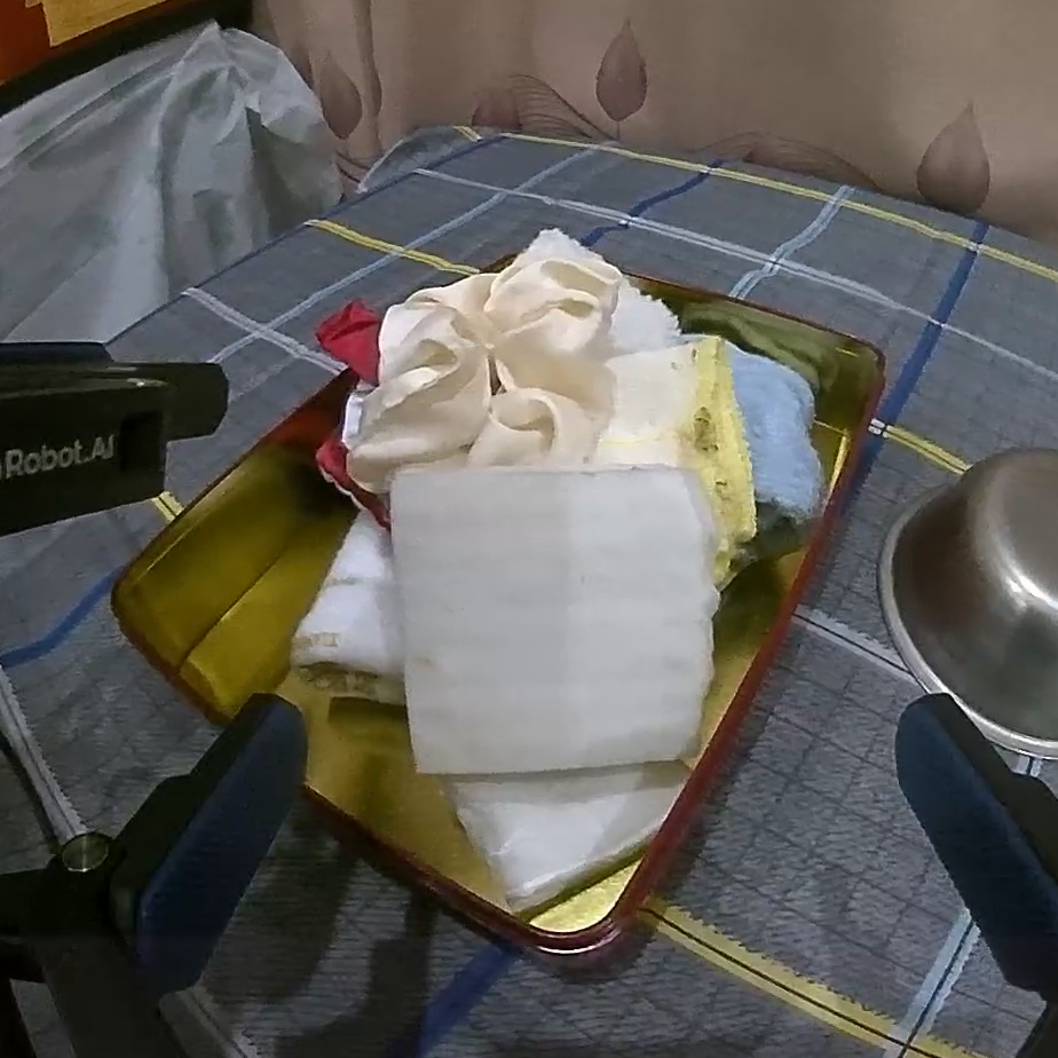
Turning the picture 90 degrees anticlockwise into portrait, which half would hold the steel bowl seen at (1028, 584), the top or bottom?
top

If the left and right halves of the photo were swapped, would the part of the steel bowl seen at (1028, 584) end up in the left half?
yes

